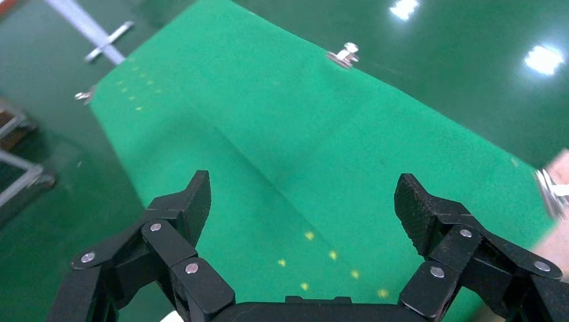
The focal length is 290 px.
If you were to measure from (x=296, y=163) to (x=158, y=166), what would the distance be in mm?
415

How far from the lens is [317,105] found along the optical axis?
0.691m

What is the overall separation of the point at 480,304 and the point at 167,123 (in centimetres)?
84.9

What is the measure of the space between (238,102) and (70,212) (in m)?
1.842

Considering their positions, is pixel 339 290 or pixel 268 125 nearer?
pixel 339 290

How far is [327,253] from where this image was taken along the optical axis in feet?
1.747

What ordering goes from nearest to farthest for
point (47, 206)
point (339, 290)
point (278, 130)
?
point (339, 290)
point (278, 130)
point (47, 206)

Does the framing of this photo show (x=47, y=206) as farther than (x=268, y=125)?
Yes

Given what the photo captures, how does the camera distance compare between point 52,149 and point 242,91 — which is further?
point 52,149

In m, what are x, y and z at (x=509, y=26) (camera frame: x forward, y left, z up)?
(0.601, -0.463, 0.286)

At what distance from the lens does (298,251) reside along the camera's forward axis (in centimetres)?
55.1

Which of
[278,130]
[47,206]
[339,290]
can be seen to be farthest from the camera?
[47,206]

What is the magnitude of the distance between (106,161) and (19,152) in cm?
110.2

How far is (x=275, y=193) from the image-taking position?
2.057 feet

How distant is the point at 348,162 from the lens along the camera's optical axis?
59.6 cm

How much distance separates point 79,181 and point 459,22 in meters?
2.376

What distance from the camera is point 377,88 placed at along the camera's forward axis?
64.2 cm

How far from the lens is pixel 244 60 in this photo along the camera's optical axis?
2.825 feet

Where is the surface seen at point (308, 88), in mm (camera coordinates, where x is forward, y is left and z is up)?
(725, -56, 186)

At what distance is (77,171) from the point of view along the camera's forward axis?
211.0cm

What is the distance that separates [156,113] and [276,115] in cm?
42.5

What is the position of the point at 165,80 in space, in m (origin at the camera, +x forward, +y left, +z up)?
(0.961, 0.399, 0.275)

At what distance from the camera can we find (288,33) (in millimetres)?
841
